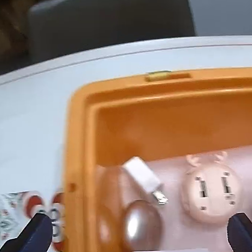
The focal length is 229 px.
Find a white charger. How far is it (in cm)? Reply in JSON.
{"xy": [143, 177], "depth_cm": 25.4}
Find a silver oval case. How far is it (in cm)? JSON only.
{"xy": [143, 225], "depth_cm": 22.8}
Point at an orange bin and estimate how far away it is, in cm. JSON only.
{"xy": [83, 182], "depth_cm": 15.8}
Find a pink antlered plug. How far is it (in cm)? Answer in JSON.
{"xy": [211, 194], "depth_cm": 23.6}
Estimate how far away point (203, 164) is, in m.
0.256
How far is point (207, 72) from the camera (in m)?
0.191
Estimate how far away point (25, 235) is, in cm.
8.8
